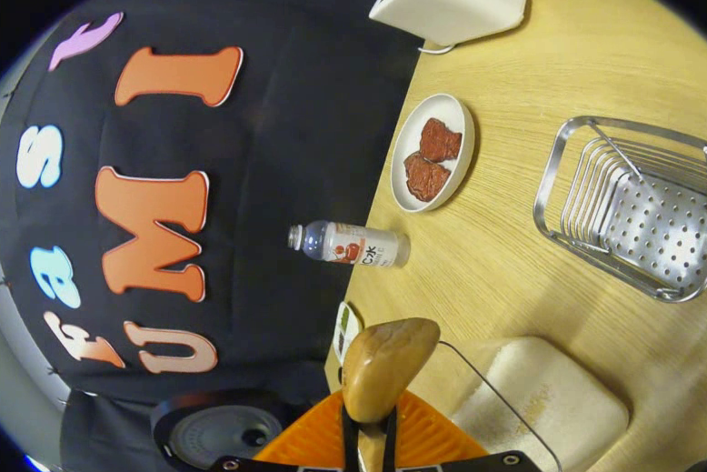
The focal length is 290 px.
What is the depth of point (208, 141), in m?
0.497
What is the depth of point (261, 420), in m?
0.353
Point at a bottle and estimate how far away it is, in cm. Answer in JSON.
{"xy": [333, 242], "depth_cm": 41.4}
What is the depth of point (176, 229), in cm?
56.5
